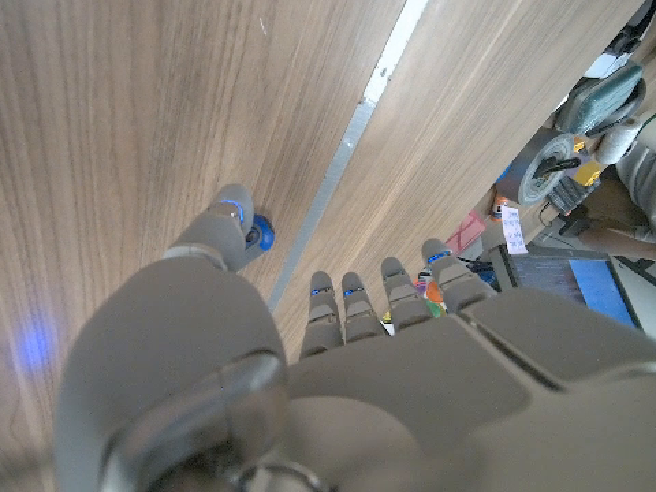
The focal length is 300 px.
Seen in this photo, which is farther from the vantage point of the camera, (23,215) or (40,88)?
(23,215)

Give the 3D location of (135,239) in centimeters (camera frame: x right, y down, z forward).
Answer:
(-15.7, -0.5, 23.0)

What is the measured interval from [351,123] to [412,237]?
210 mm

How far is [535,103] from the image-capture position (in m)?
0.372

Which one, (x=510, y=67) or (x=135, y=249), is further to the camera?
(x=510, y=67)

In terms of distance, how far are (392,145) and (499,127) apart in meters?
0.145

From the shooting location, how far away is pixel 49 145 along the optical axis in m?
0.165

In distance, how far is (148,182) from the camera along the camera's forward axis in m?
0.207

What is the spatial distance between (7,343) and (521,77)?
1.738ft

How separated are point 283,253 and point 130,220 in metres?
0.153

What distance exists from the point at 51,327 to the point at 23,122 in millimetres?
176

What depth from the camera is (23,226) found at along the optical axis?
0.182m

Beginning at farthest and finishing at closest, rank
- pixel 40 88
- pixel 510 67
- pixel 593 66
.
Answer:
pixel 593 66, pixel 510 67, pixel 40 88

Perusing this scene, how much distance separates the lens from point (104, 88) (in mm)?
163

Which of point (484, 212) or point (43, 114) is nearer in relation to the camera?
point (43, 114)

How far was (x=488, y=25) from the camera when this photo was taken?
0.894 ft

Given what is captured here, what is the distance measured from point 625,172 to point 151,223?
1.609 metres

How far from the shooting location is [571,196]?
927 mm

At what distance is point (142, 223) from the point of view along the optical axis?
224 millimetres

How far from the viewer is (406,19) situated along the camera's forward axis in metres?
0.232

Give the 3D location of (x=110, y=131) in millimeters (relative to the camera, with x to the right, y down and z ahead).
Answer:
(-136, -65, 177)

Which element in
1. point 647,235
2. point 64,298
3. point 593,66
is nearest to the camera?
point 64,298

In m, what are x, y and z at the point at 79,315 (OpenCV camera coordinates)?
(-0.226, 0.058, 0.247)
